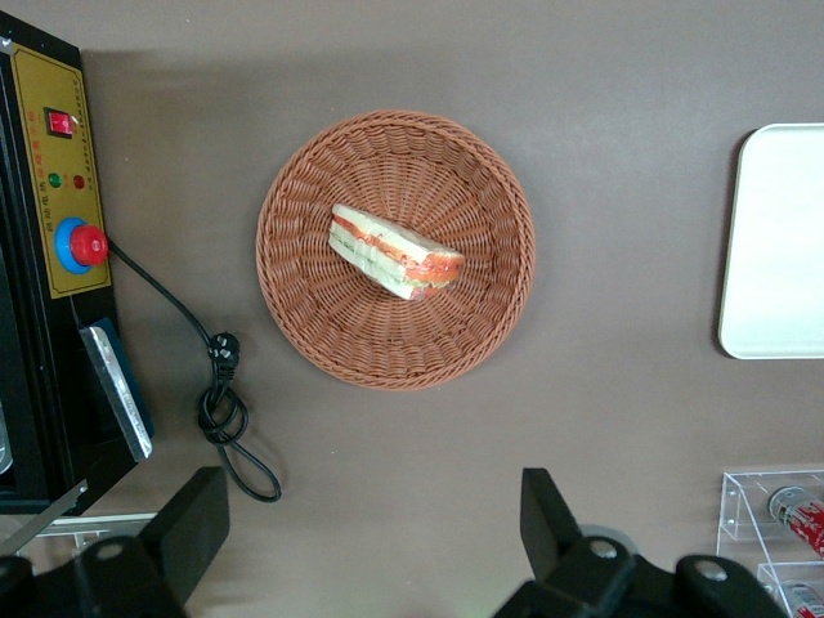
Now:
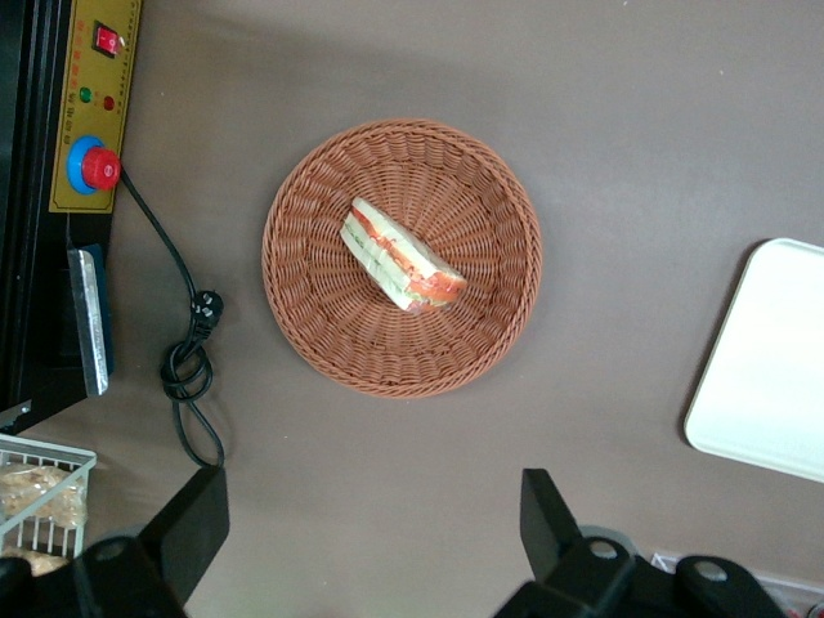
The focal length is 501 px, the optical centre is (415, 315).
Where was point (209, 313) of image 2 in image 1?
[227, 354]
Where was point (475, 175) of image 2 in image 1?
[443, 150]
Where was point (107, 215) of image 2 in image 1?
[108, 288]
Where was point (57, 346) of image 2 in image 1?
[95, 423]
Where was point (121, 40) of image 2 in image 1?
[74, 119]
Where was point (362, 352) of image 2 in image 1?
[382, 351]
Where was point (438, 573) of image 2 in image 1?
[515, 545]
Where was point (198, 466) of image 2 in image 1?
[259, 501]
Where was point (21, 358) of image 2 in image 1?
[65, 442]
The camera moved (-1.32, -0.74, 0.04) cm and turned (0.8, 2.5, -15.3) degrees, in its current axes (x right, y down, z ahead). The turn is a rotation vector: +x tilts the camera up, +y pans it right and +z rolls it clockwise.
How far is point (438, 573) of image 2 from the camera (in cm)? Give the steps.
In image 1: (515, 545)
Lens distortion: small
With the camera's turn undone = (515, 545) rotated by (-0.8, -2.5, 15.3) degrees = (428, 568)
Shift in x = 428 − 438 = -10 px
Pixels from centre = 428 − 415 = 13 px
Depth = (focal length × move right − pixels from centre × move ahead) ÷ shift = (501 × (-1.32) − 13 × 0.04) ÷ (-10) = (-661.32 − 0.52) ÷ (-10) = -661.84 ÷ (-10) = 66.2 cm
